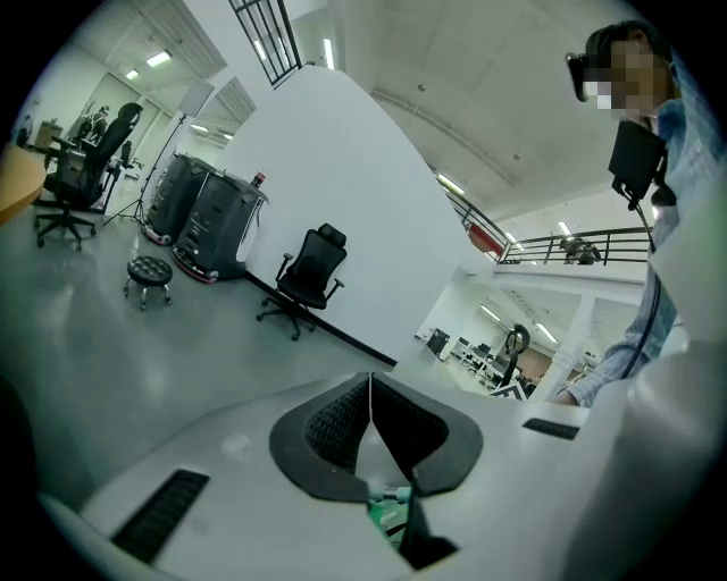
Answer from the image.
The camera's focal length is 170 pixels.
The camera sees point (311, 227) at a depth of 190 cm.
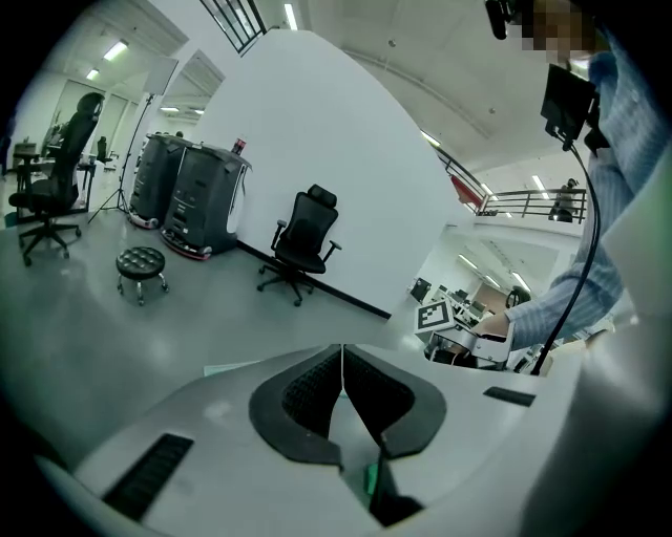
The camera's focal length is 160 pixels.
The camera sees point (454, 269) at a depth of 554 cm.
